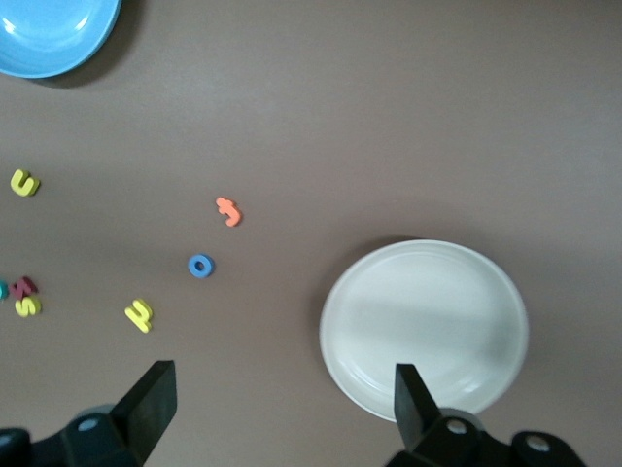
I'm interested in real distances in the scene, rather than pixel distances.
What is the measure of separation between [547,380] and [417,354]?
13.9 centimetres

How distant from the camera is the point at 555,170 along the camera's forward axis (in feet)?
1.154

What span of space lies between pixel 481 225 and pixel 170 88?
0.339 metres

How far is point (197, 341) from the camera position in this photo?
0.428 m

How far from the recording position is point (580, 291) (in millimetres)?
371

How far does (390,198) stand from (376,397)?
0.703 feet

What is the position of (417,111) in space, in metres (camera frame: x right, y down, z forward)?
(0.098, -0.117, 0.355)

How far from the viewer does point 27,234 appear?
42.5 centimetres

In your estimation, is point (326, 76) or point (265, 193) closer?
point (326, 76)

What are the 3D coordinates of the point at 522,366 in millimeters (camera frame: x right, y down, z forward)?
(220, 138, 392)

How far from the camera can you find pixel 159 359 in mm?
438

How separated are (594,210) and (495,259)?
0.100 m

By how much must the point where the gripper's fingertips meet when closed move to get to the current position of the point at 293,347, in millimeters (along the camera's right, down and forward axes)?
(-11, 65, 253)

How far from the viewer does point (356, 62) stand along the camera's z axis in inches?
13.88

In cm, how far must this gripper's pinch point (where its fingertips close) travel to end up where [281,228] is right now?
23.9

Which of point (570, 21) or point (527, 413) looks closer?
point (570, 21)

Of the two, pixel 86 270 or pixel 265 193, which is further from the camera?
pixel 86 270

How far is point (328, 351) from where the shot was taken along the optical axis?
39.2 centimetres

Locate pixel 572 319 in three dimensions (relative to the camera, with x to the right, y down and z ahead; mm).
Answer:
(263, 86, 377)

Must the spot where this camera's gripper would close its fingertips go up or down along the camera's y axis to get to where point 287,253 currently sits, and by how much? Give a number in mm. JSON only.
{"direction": "up", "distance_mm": 40}

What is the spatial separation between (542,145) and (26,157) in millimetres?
531

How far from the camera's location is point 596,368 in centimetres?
38.4

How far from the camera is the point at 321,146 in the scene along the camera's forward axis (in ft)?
1.218

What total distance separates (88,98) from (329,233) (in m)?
0.287

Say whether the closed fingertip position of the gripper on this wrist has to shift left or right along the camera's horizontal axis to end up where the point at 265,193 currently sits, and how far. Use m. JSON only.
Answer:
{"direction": "left", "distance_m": 0.038}
